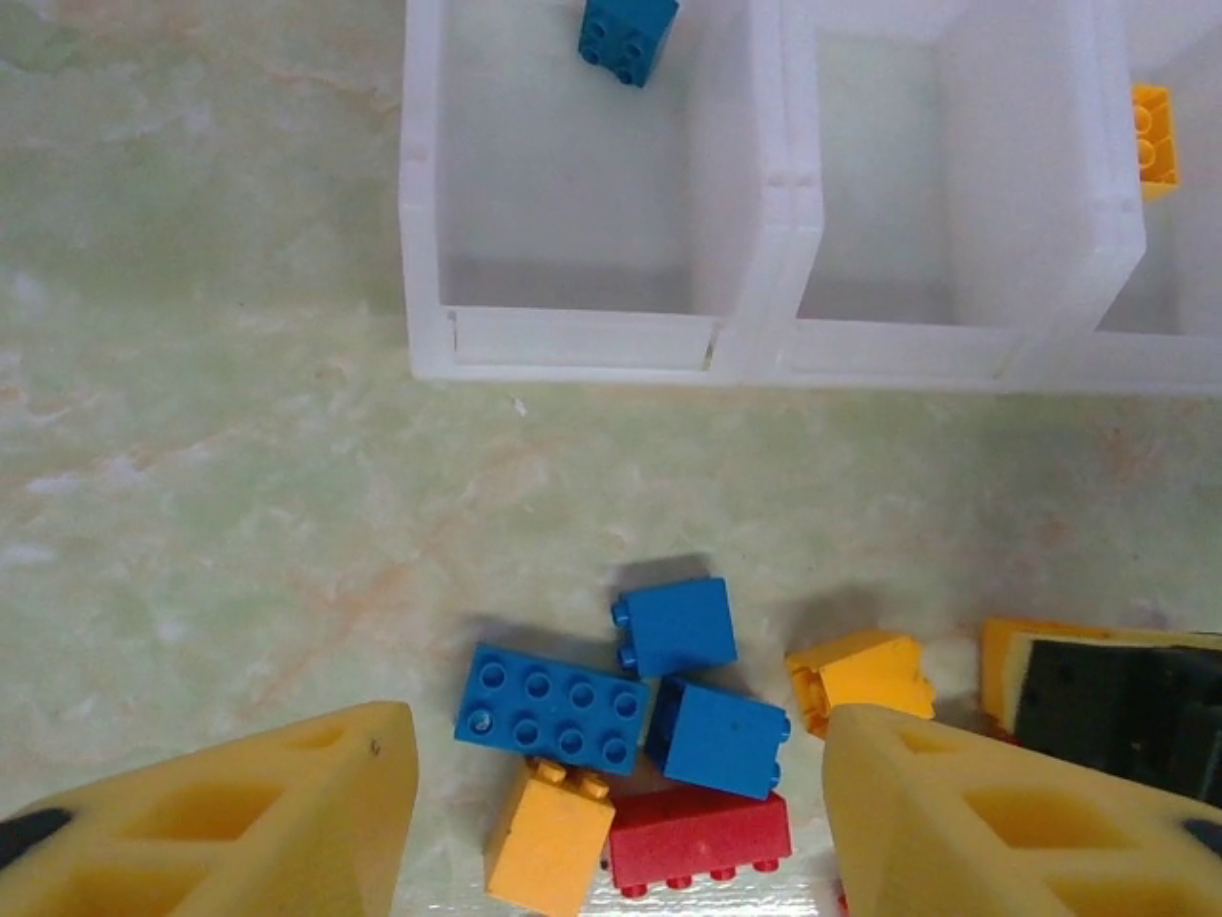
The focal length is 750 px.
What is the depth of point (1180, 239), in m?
0.355
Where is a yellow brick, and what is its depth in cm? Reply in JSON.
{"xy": [545, 845], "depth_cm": 24.6}
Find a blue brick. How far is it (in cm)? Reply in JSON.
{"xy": [527, 705], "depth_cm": 26.2}
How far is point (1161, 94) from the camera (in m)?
0.338
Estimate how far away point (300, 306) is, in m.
0.284
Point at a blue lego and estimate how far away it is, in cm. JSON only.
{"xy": [676, 625], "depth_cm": 27.9}
